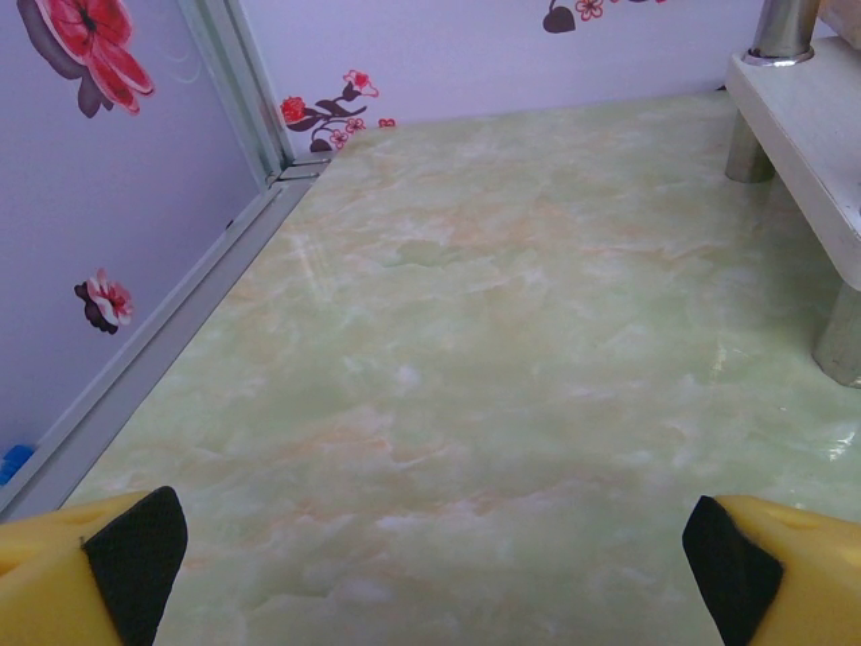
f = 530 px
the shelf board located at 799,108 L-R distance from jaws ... Right by 6 inches.
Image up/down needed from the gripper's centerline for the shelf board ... Up.
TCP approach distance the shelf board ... 7 inches.
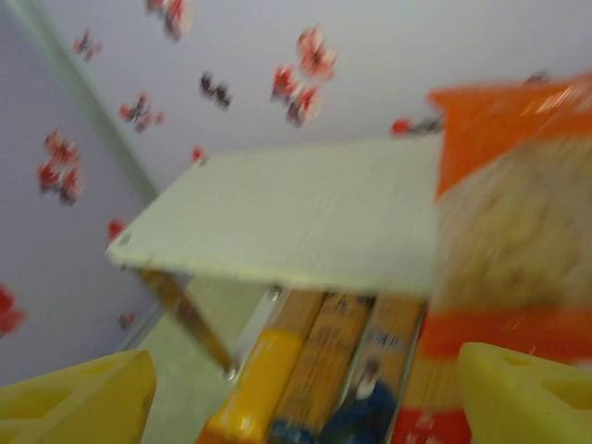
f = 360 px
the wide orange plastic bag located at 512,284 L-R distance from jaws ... Right by 4 inches.
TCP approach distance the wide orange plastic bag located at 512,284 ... 3 inches.
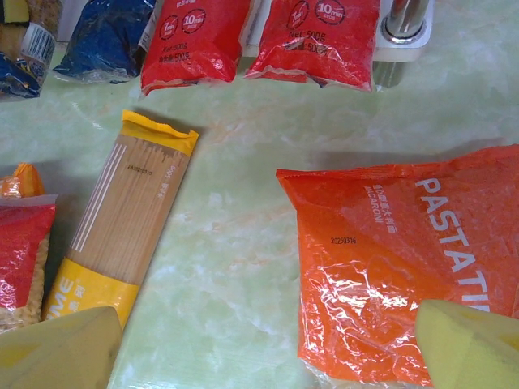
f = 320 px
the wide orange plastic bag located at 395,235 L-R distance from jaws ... Right by 3 inches.
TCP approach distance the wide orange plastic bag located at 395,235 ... 4 inches.
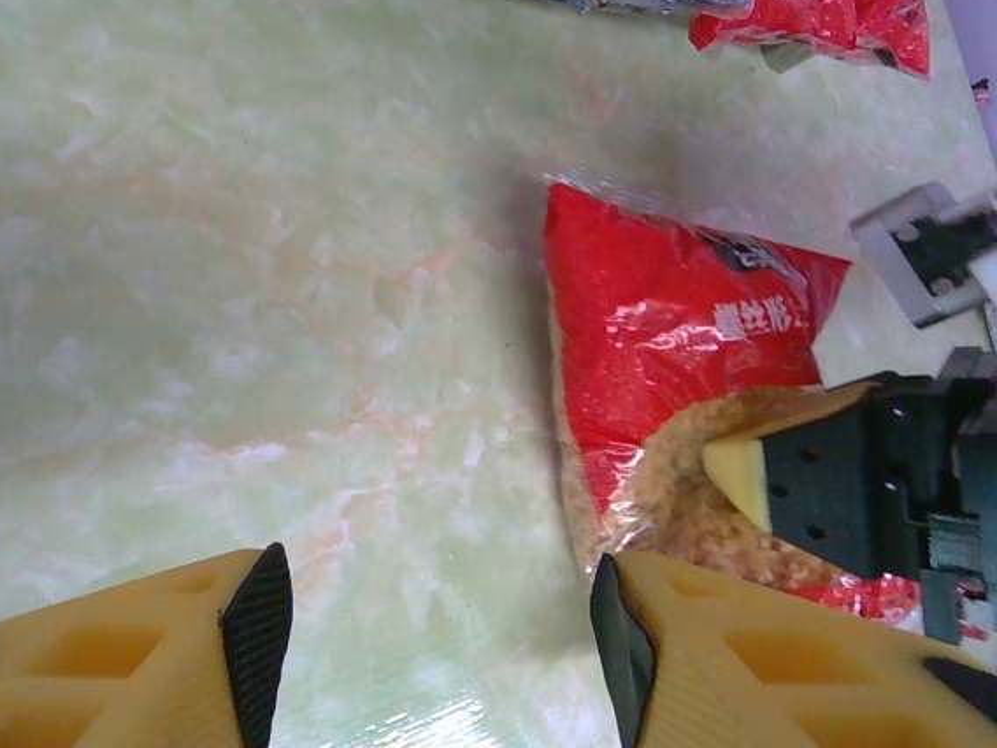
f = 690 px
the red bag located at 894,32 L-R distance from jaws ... Right by 9 inches.
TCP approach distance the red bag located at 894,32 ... 12 inches.
